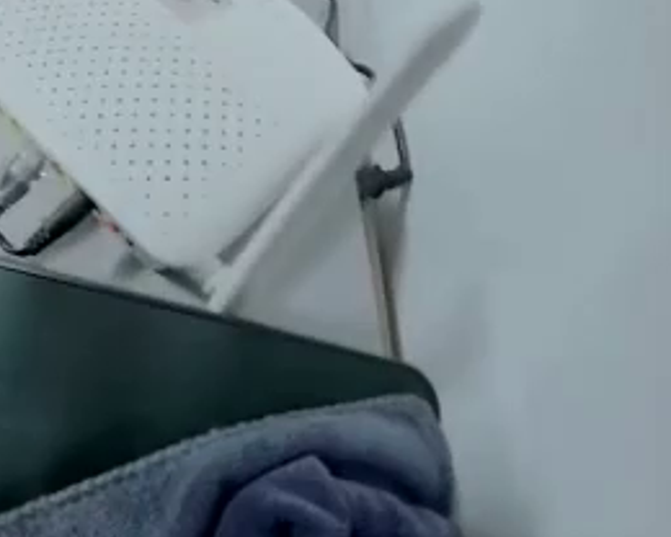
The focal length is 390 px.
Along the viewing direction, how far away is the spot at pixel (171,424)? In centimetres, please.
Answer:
Around 9.8 cm.
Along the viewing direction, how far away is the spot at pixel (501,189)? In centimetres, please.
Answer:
Around 16.8 cm.
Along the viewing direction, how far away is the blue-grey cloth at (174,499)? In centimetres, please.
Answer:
Around 9.6 cm.
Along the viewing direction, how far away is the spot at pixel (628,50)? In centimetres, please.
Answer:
Around 10.7 cm.
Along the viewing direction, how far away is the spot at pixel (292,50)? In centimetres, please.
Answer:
Around 15.8 cm.
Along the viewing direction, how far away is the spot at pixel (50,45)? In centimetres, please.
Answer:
Around 12.6 cm.
